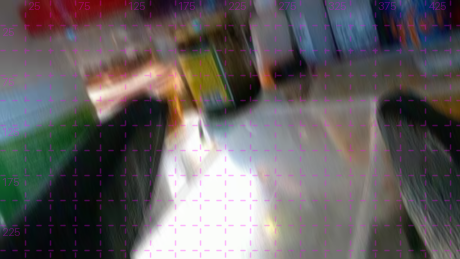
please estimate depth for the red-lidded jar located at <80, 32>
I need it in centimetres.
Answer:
About 27.4 cm.
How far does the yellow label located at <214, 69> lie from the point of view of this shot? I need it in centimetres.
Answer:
About 27.1 cm.
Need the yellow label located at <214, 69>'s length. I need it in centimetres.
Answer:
About 5.4 cm.
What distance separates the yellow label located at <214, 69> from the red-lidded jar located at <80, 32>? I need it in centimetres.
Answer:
About 11.9 cm.
